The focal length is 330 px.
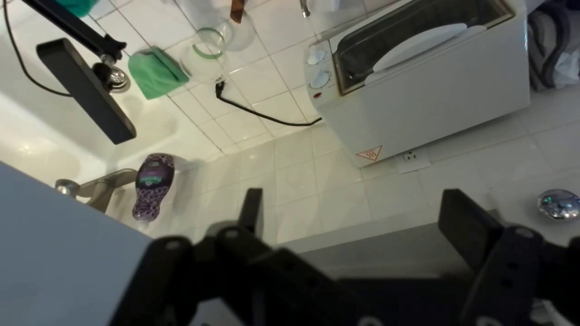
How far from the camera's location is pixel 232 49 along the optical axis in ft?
2.41

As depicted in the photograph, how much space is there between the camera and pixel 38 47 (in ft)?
1.32

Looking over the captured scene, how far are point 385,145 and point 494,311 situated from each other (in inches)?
25.93

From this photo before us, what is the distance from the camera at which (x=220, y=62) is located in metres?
0.75

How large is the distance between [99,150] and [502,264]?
3.903 feet

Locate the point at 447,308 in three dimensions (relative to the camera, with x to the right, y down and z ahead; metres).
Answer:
(0.040, 0.037, 0.086)

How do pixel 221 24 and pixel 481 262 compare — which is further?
pixel 221 24

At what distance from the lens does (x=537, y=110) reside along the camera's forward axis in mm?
697

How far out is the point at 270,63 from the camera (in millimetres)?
771

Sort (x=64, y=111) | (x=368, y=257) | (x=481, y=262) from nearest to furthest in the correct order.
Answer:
(x=481, y=262), (x=368, y=257), (x=64, y=111)

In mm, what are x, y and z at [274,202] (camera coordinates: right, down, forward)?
(-42, 100, 848)

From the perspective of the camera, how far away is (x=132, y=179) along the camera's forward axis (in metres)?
1.11

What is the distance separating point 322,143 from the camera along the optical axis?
2.926 ft

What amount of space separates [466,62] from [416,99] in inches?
3.89

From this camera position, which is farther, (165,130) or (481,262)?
(165,130)

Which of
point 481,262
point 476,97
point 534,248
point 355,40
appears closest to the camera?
point 534,248

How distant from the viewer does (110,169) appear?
1.08 metres

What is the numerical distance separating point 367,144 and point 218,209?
0.46 m

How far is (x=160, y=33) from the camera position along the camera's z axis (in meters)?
0.69

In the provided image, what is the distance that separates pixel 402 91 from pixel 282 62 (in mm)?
301

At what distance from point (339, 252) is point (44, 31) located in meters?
0.80

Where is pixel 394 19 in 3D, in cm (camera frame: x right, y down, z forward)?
(19.9, -27.7, 64.0)
